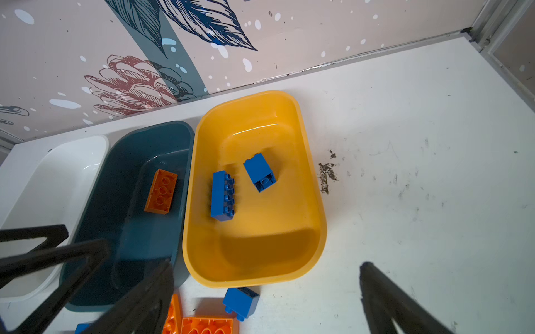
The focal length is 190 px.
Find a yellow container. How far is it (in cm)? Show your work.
Position in the image: (264, 247)
Opposite edges: (231, 101), (262, 284)
Size in pixels = √((262 − 231)² + (284 − 101)²) = 186 px
True size ≈ 24.6 cm
Distance = focal length × true size ÷ size in pixels = 190 × 24.6 ÷ 186 = 25.1 cm
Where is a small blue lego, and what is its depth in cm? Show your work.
Position in the image: (257, 167)
Opposite edges: (250, 177), (269, 166)
Size in pixels = √((269 − 250)² + (177 − 166)²) = 22 px
True size ≈ 3.1 cm
Distance = focal length × true size ÷ size in pixels = 190 × 3.1 ÷ 22 = 26.8 cm
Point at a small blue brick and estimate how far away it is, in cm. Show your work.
Position in the image: (221, 212)
Opposite edges: (211, 196), (233, 196)
Size in pixels = 233 − 211 = 22 px
True size ≈ 3.0 cm
Distance = focal length × true size ÷ size in pixels = 190 × 3.0 ÷ 22 = 25.9 cm
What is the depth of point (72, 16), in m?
0.333
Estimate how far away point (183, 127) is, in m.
0.311
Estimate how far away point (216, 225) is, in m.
0.275
